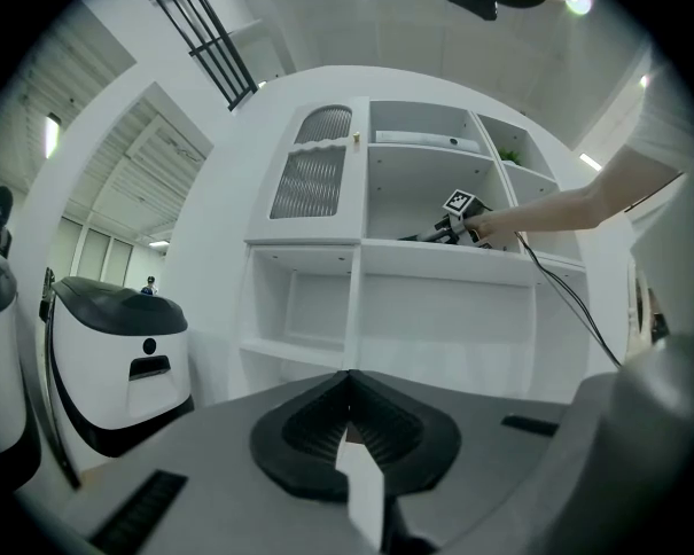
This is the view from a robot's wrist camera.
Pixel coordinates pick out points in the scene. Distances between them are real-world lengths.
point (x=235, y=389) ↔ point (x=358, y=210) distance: 20.0 inches
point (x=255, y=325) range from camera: 16.1 inches
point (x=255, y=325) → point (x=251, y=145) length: 46.2 inches
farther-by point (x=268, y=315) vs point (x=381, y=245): 4.6 inches
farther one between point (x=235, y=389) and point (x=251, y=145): point (x=251, y=145)
